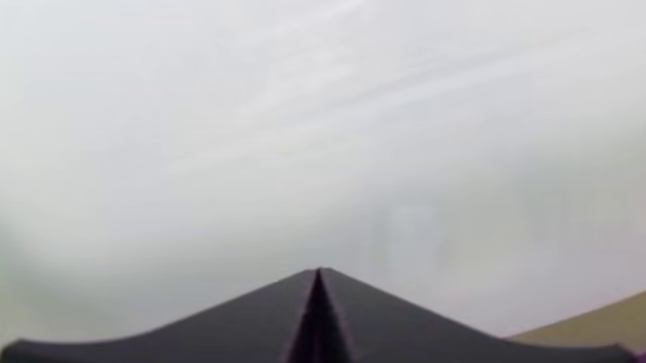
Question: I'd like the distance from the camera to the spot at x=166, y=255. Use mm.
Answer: 574

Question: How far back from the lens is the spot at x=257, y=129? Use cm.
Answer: 44.2

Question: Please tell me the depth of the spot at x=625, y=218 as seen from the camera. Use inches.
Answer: 19.4

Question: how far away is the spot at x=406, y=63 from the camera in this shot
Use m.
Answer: 0.389

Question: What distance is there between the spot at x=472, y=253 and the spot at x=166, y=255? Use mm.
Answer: 391

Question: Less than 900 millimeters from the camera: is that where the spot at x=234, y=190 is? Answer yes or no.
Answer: Yes.

